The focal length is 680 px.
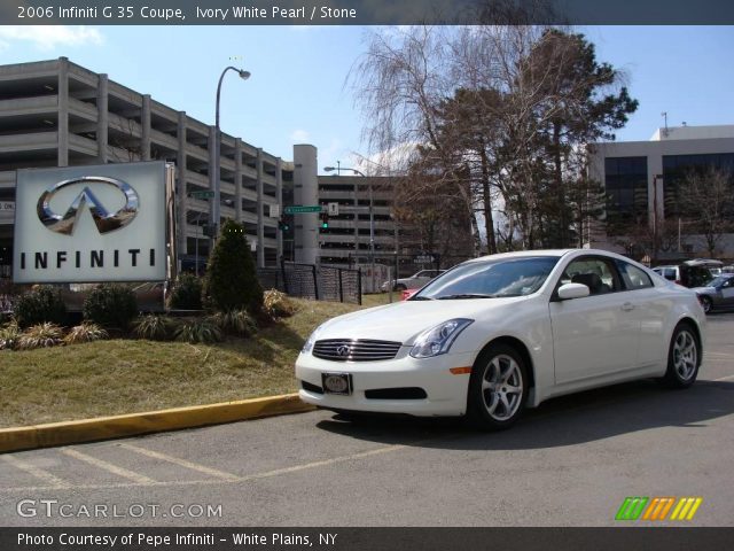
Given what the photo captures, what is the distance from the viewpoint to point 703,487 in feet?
14.1

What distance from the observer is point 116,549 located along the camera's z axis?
3.58 metres

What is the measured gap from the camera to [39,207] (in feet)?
39.9

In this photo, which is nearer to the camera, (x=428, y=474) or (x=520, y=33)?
(x=428, y=474)

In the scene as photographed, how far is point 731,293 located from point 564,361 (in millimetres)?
21634

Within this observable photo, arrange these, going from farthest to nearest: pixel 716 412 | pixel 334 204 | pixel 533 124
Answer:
pixel 334 204 → pixel 533 124 → pixel 716 412

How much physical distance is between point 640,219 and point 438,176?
4283 cm

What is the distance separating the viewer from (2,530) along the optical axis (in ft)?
12.7

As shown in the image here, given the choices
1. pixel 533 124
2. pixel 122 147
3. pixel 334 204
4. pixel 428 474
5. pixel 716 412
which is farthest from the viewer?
pixel 122 147

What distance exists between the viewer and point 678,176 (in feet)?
225

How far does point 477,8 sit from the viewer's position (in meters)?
22.7

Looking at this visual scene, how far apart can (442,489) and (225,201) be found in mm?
75309

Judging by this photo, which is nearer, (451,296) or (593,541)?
(593,541)

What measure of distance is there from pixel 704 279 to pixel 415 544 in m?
26.4

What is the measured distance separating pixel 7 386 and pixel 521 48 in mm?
18684

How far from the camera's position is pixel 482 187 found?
23328 mm

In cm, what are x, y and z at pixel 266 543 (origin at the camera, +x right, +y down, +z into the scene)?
(-53, 142, 358)

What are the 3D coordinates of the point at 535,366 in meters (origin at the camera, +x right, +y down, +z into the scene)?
(1.46, 0.79, 5.88)

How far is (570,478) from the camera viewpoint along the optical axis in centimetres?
450

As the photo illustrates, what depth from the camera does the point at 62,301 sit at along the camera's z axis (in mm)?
10906

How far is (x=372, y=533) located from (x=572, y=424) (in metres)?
3.00

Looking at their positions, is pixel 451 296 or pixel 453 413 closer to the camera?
pixel 453 413

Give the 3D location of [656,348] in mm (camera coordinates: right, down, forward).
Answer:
(3075, 773, 7168)
